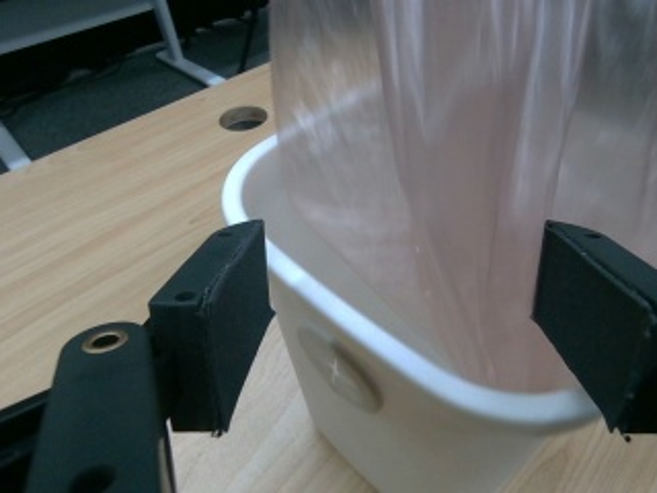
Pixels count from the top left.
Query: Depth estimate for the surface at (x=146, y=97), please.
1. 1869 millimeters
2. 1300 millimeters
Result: 1. 1869 millimeters
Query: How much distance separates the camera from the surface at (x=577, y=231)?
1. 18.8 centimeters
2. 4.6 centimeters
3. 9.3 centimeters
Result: 3. 9.3 centimeters
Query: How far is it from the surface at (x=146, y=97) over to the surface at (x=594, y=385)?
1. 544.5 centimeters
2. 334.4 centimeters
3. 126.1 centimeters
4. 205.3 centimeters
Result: 4. 205.3 centimeters
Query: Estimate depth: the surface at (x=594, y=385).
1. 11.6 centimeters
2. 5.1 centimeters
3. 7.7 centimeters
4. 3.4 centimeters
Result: 3. 7.7 centimeters
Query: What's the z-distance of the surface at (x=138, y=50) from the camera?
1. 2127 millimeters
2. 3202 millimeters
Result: 1. 2127 millimeters
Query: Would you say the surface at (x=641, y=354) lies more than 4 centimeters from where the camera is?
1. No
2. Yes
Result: 2. Yes
